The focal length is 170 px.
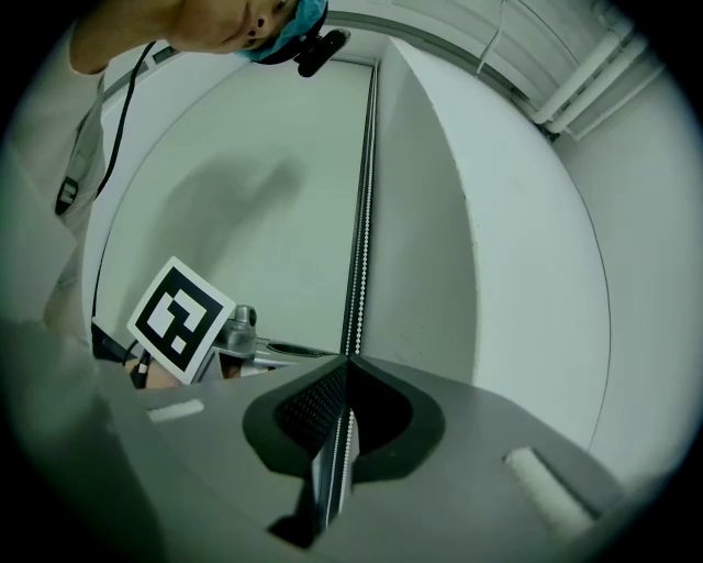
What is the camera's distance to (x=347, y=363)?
0.329ft

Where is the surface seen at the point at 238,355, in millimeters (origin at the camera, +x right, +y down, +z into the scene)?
(-84, 57, 102)

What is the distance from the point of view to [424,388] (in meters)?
0.064

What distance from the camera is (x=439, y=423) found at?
1.63 inches

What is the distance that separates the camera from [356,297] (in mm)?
274

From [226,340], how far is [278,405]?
90mm

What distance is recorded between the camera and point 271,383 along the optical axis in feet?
0.218

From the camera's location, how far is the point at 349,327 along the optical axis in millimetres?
264

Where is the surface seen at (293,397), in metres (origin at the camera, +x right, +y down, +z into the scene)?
(-0.025, 0.050, 0.059)

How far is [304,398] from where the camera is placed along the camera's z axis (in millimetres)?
65

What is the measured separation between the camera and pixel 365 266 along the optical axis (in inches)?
11.22

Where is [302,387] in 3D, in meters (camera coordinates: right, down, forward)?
(-0.023, 0.050, 0.066)

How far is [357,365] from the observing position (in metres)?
0.095

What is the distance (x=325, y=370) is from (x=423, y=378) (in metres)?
0.053

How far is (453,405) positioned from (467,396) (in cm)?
1.1

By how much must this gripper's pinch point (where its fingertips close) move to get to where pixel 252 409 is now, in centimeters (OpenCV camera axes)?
(-3.0, -0.5, -6.1)

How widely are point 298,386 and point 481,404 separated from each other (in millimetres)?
79

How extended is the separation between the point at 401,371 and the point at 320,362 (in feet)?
0.160

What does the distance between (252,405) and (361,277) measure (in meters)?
0.243
